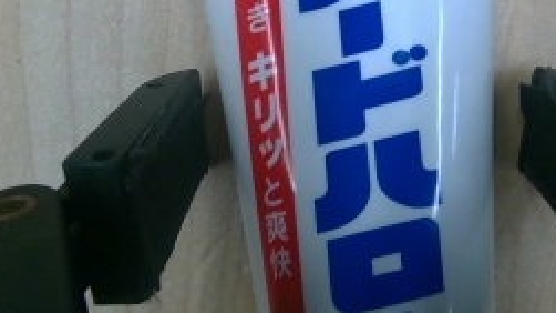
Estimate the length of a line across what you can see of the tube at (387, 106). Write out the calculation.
True span ≈ 4.3 cm
Endpoints: (227, 106), (490, 106)
Span in the image = 490 - 227 = 263 px
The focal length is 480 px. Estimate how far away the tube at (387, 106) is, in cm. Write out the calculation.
Depth = focal length · true span / span in the image = 480 · 4.3 / 263 = 7.8 cm
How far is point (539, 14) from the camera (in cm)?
10.0
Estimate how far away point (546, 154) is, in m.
0.085
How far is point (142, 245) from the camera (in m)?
0.068
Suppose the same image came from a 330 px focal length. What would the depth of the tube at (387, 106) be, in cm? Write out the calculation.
Depth = focal length · true span / span in the image = 330 · 4.3 / 263 = 5.4 cm
